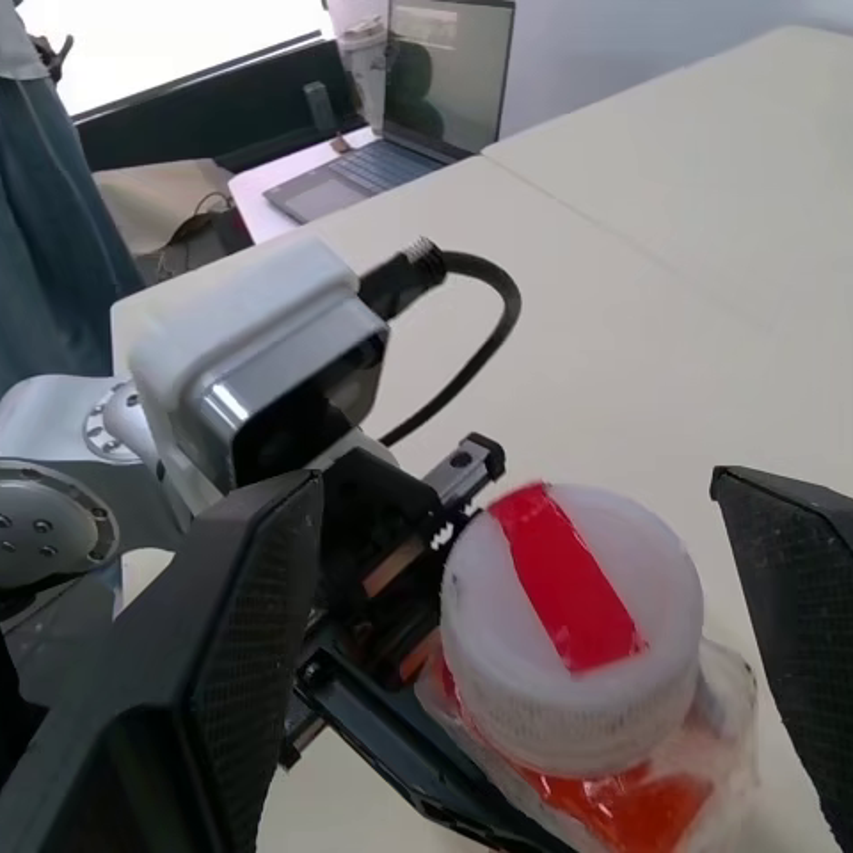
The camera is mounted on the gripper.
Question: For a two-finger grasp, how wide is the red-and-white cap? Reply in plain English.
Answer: The breadth of the red-and-white cap is about 3.9 cm.

